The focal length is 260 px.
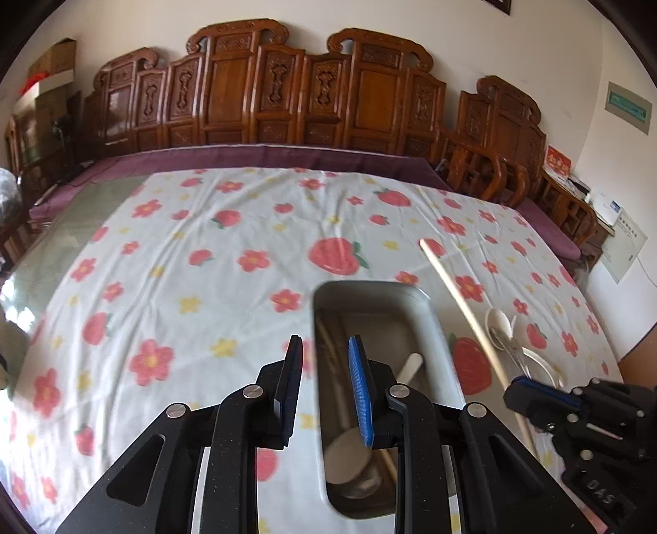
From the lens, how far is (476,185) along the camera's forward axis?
79.2cm

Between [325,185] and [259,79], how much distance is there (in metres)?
0.87

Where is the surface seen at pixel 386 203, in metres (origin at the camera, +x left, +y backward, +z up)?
(-0.118, -0.499, 0.128)

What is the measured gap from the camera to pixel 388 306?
0.913 ft

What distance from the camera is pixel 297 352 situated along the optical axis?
0.11 meters

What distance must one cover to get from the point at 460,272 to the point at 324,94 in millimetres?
1038

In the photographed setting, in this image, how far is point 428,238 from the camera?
42.8cm

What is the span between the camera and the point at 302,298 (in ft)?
0.97

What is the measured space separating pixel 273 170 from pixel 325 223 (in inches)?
9.46

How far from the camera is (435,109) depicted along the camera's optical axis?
102.3 centimetres

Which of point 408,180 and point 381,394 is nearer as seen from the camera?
point 381,394

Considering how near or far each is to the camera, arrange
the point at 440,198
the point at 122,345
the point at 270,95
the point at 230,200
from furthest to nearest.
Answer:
the point at 270,95 → the point at 440,198 → the point at 230,200 → the point at 122,345

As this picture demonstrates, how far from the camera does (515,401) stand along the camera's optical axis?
0.10 m

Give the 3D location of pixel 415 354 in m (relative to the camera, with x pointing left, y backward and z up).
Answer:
(-0.088, -0.238, -0.088)

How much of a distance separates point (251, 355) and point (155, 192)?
45.2 cm

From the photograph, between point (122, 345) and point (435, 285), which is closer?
point (122, 345)

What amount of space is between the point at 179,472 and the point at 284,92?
50.25 inches

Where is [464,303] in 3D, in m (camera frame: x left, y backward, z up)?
(-0.192, -0.322, -0.050)

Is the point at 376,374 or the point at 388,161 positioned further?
the point at 388,161

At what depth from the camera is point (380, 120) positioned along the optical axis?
1056 mm

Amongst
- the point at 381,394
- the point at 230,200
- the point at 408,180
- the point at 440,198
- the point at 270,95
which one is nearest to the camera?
the point at 381,394

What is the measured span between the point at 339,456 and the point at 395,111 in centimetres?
128.7

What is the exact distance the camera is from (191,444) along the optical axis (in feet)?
0.19
